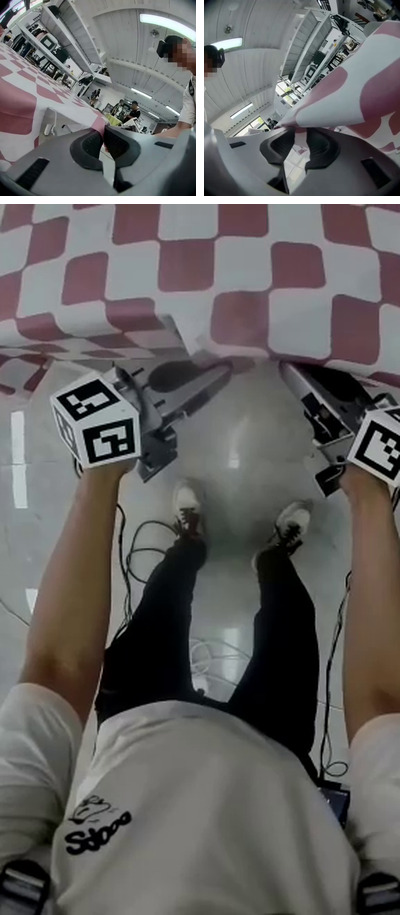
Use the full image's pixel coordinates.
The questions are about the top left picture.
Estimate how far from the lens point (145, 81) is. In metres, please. 2.18m
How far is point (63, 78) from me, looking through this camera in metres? 2.04m
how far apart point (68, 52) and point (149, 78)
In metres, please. 3.08m
